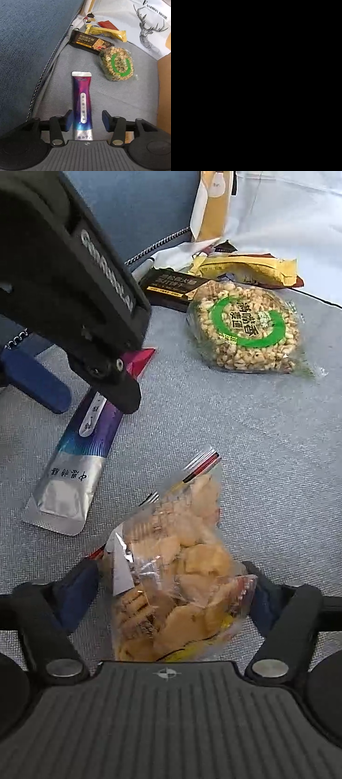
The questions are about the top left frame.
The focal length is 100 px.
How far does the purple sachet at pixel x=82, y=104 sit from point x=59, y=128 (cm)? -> 11.2 centimeters
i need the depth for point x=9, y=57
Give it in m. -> 0.071 meters
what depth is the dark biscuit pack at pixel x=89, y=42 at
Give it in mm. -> 239 millimeters
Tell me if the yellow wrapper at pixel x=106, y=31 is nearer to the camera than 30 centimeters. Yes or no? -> yes
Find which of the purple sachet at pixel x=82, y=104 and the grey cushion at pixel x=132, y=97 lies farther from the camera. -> the grey cushion
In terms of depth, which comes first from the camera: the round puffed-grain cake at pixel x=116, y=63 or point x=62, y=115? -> point x=62, y=115
